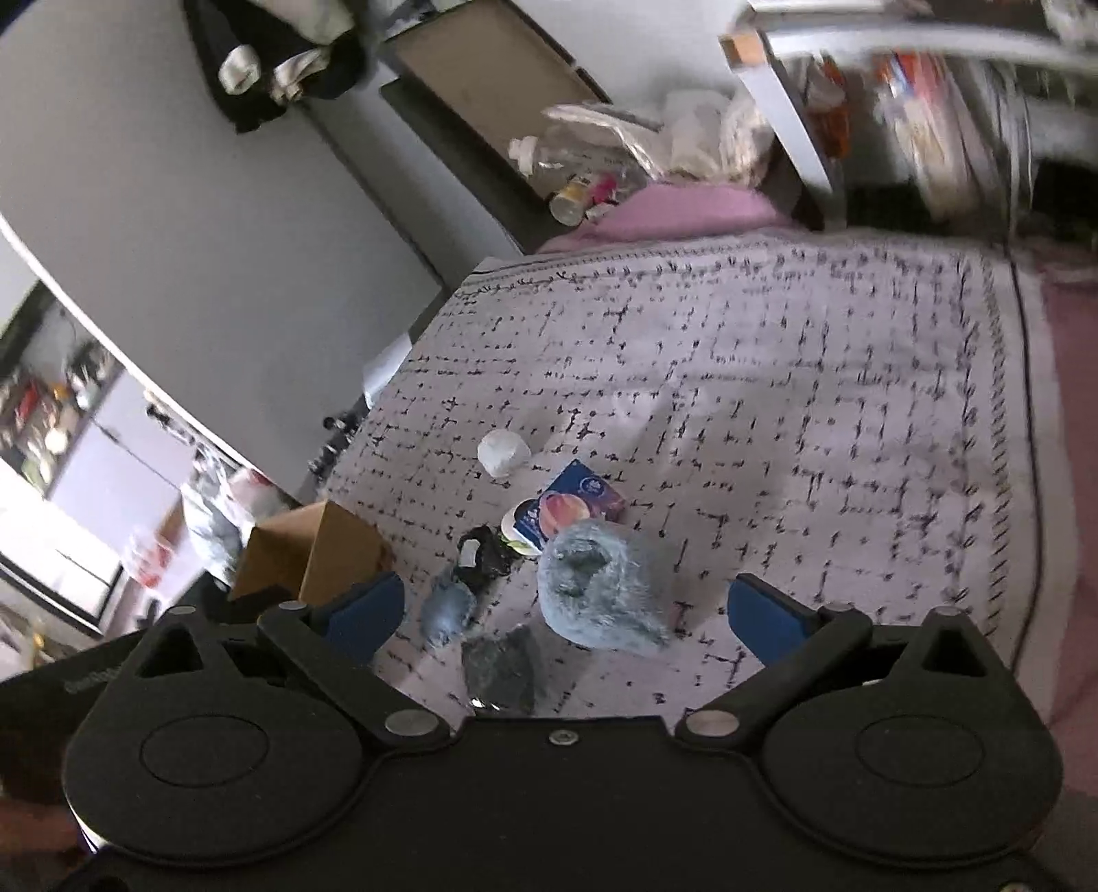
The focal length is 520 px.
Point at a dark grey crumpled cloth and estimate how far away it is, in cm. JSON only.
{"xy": [501, 663], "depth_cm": 32.8}
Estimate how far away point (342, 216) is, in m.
1.426
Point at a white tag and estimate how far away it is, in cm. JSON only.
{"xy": [470, 552], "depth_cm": 42.2}
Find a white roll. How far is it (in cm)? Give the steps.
Location: (503, 453)
Opposite edges: (483, 467), (521, 436)
Size in the image = sqrt((521 - 483)^2 + (467 - 436)^2) = 49 px
Real size: about 4.6 cm
Depth = focal length * real size / size in the image = 520 * 4.6 / 49 = 48.8 cm
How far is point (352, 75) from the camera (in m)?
0.976
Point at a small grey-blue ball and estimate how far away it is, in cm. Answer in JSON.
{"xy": [450, 608], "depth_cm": 40.3}
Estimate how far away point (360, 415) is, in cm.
151.7
